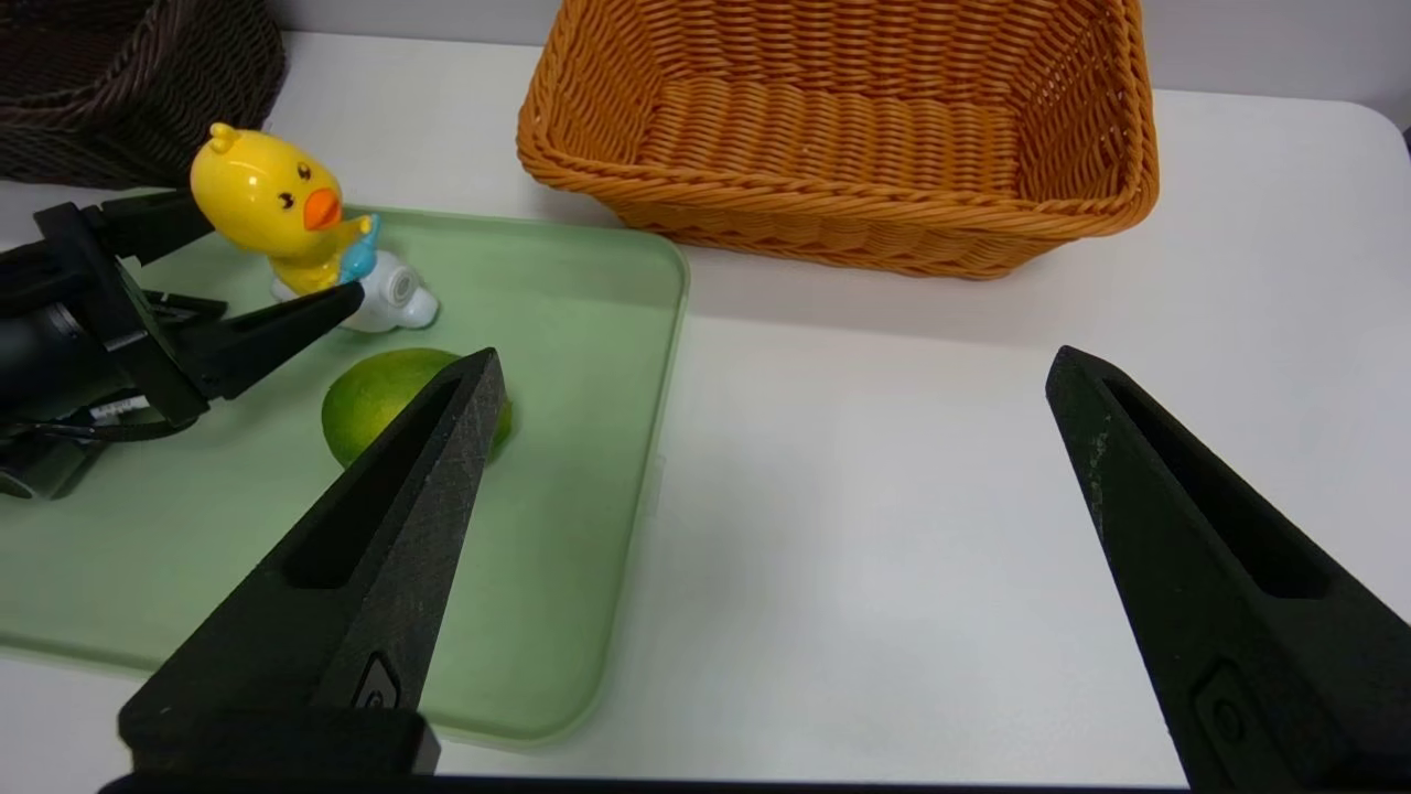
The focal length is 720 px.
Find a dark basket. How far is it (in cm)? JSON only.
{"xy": [125, 70], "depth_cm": 36.0}
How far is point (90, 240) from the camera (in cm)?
29.3
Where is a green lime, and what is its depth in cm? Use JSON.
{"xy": [379, 384], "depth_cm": 31.1}
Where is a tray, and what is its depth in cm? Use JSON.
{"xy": [125, 555], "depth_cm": 34.8}
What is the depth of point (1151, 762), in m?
0.286
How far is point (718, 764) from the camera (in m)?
0.294
